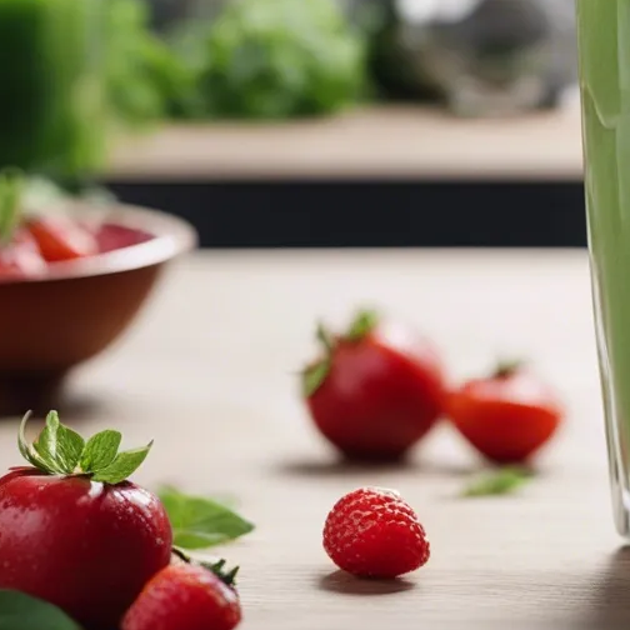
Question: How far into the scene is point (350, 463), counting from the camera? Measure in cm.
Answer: about 84.3 cm

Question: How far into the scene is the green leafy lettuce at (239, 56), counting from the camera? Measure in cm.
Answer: about 133.6 cm

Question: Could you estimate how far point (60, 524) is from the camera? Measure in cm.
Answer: about 71.7 cm

